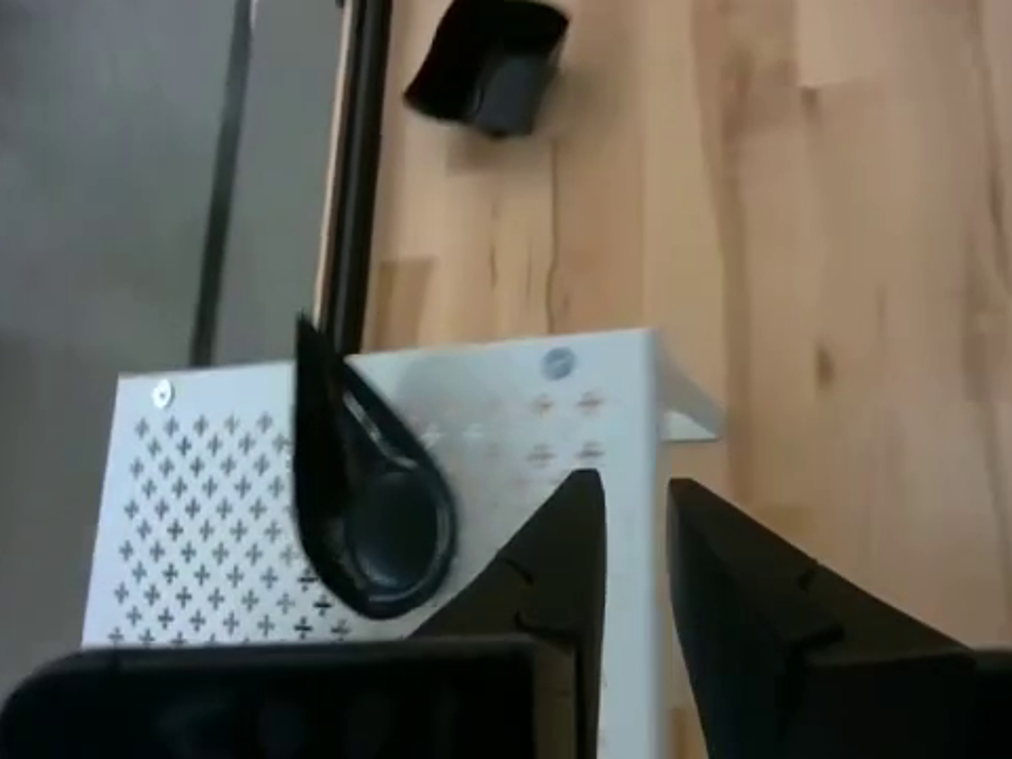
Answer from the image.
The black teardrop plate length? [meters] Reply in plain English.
About 0.08 m, I think.
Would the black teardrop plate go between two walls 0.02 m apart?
No
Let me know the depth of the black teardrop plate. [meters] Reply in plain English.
It's roughly 0.21 m from the lens.
